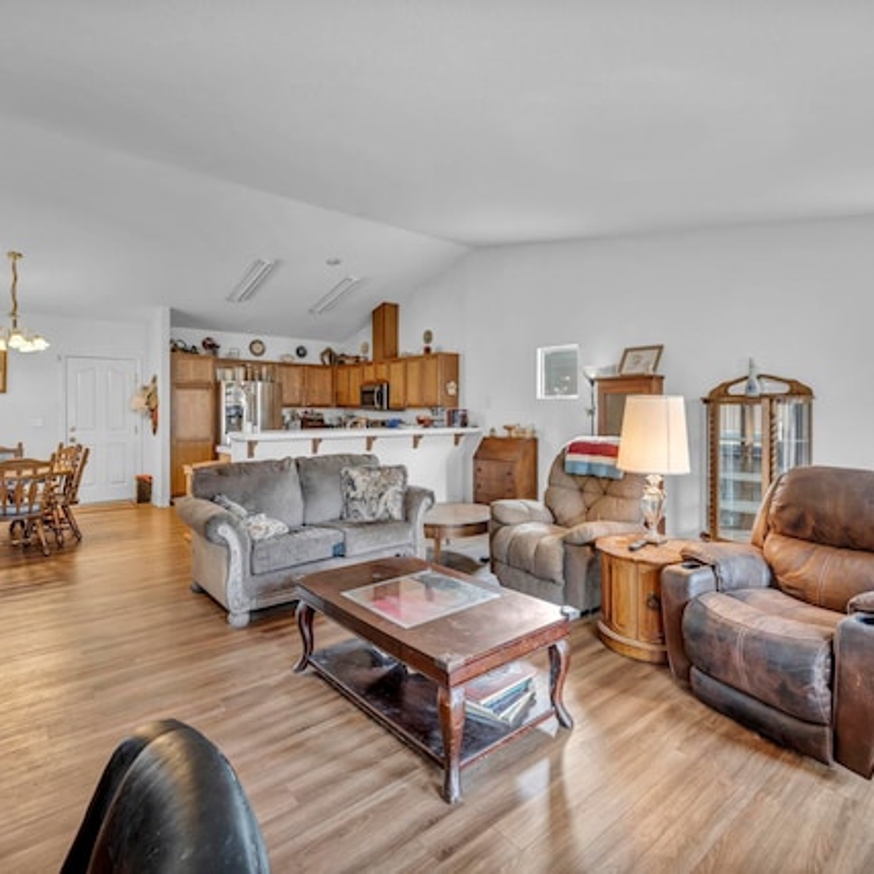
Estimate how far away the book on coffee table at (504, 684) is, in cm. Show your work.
Edge pixels: (465, 699), (536, 671)
Actual size ≈ 33.3 cm
Apparent size = sqrt((536 - 465)^2 + (699 - 671)^2) = 76 px
Focal length ≈ 570 px
Distance = focal length * actual size / apparent size = 570 * 33.3 / 76 = 249.8 cm
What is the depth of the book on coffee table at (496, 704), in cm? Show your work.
Edge pixels: (467, 716), (535, 689)
Actual size ≈ 29.8 cm
Apparent size = sqrt((535 - 467)^2 + (716 - 689)^2) = 73 px
Distance = focal length * actual size / apparent size = 570 * 29.8 / 73 = 232.7 cm
